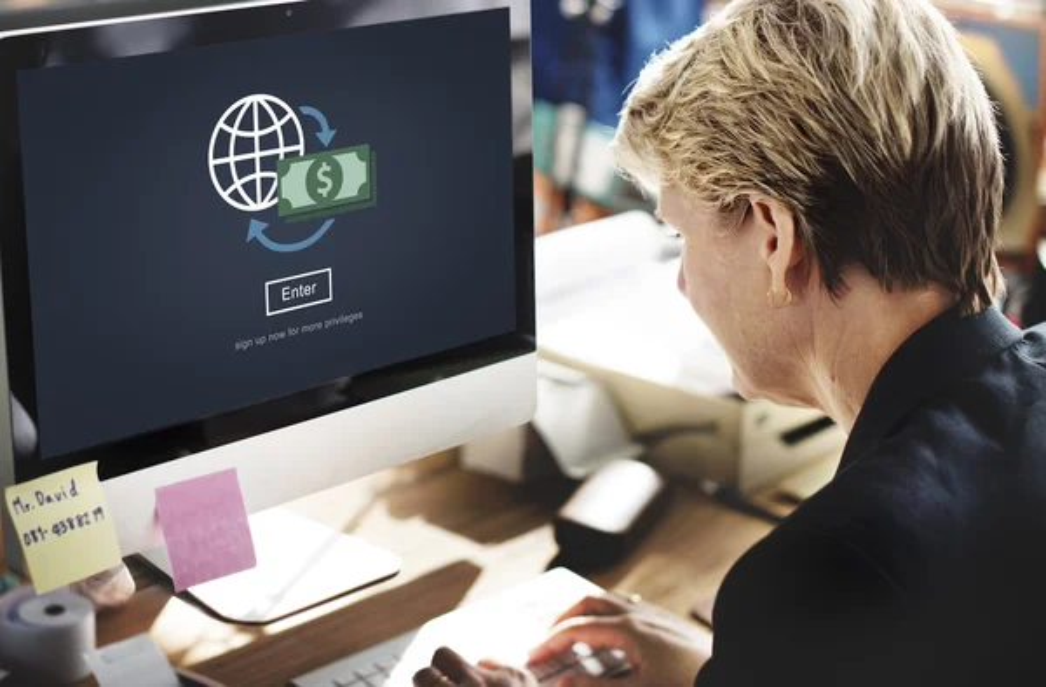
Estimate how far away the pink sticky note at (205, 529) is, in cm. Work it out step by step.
Opposite edges: (193, 478), (219, 578)
True size ≈ 9.1 cm
Size in pixels = √((219 − 193)² + (578 − 478)²) = 103 px
Focal length ≈ 1370 px
Depth = focal length × true size ÷ size in pixels = 1370 × 9.1 ÷ 103 = 121.0 cm
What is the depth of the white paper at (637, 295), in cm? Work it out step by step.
Opposite edges: (539, 347), (720, 348)
True size ≈ 23.6 cm
Size in pixels = √((720 − 539)² + (348 − 347)²) = 181 px
Depth = focal length × true size ÷ size in pixels = 1370 × 23.6 ÷ 181 = 178.6 cm
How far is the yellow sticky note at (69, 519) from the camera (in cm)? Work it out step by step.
Opposite edges: (49, 474), (82, 581)
True size ≈ 9.0 cm
Size in pixels = √((82 − 49)² + (581 − 474)²) = 112 px
Depth = focal length × true size ÷ size in pixels = 1370 × 9.0 ÷ 112 = 110.1 cm
